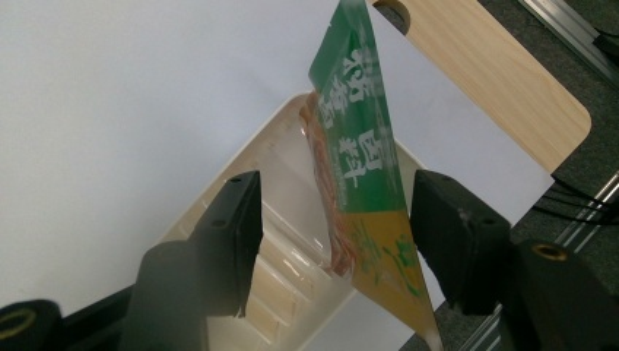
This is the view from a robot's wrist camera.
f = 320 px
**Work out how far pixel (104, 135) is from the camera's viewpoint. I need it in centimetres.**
32.5cm

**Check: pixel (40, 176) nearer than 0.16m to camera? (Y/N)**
N

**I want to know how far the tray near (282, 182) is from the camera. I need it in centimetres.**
32.0cm

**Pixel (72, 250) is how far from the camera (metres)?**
0.329m

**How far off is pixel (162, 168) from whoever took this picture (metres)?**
0.327m

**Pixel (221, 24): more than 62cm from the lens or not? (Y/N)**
N

